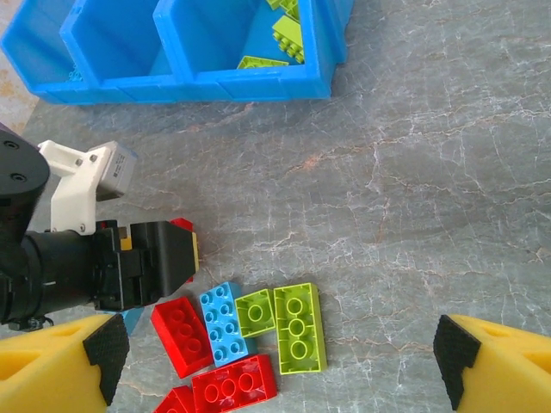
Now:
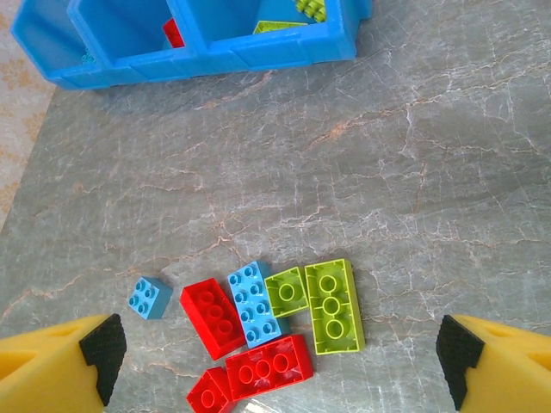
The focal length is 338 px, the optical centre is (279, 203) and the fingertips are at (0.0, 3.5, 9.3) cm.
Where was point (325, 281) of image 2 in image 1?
[292, 304]
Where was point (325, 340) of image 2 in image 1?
[289, 360]
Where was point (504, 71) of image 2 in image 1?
[458, 120]
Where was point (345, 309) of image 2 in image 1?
[309, 330]
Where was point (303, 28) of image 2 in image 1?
[284, 68]
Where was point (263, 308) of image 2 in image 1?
[232, 328]
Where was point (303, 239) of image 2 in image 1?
[274, 263]
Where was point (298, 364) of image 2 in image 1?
[262, 384]
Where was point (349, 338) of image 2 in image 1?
[312, 359]
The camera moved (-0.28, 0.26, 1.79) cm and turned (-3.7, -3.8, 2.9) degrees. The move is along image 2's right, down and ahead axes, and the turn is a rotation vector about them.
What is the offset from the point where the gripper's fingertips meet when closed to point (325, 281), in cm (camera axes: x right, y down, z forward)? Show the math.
Match in image 1: (292, 304)
Lens distortion: small
Corrected for the turn = (292, 304) rotated by (3.7, 3.8, -2.9) degrees = (319, 280)
Parallax in x = 319 - 325 = -6 px, too small to triangulate
Depth by eye ≈ 25.3 cm
Right of the camera = (x - centre x) × depth / focal length = (325 - 279) × 25.3 / 338 = 3.4 cm
Down from the camera = (y - centre y) × depth / focal length = (281 - 203) × 25.3 / 338 = 5.8 cm
From the fingertips = (right, down, depth) - fingertips = (3.4, 5.8, 25.3) - (0.0, 3.5, 9.3) = (3.4, 2.3, 16.0) cm
Between the fingers? no
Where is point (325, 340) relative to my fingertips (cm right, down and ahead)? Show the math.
Match in image 1: (289, 360)
Lens distortion: small
Corrected for the turn = (289, 360) rotated by (3.7, 3.8, -2.9) degrees = (318, 334)
Parallax in x = 318 - 325 = -7 px, too small to triangulate
Depth by eye ≈ 24.4 cm
Right of the camera = (x - centre x) × depth / focal length = (325 - 279) × 24.4 / 338 = 3.3 cm
Down from the camera = (y - centre y) × depth / focal length = (340 - 203) × 24.4 / 338 = 9.9 cm
From the fingertips = (right, down, depth) - fingertips = (3.3, 9.9, 24.4) - (0.0, 3.5, 9.3) = (3.3, 6.4, 15.1) cm
Between the fingers? no
